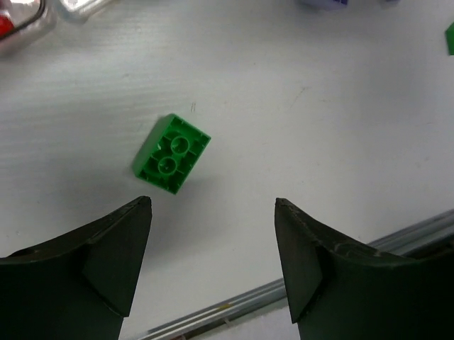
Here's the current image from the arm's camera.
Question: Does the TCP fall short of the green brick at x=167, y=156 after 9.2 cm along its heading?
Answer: no

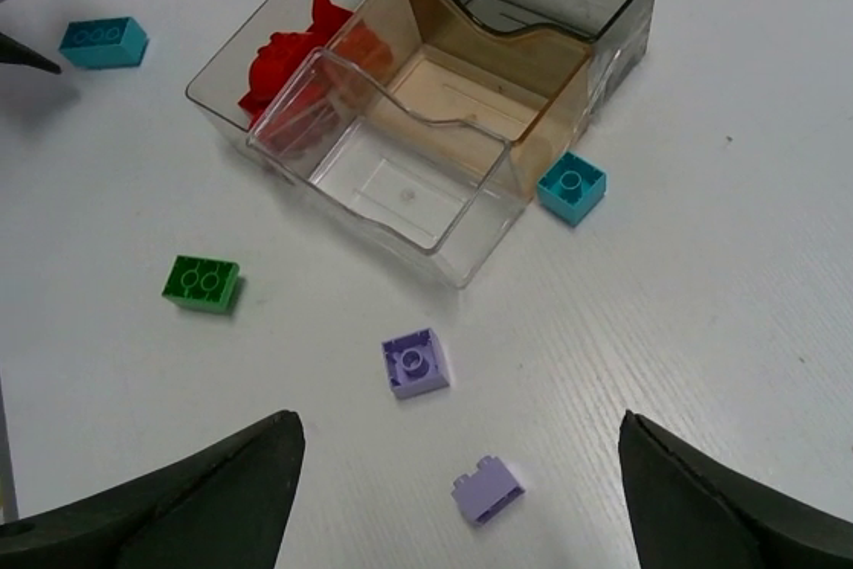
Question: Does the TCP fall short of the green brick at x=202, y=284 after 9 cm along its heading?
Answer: yes

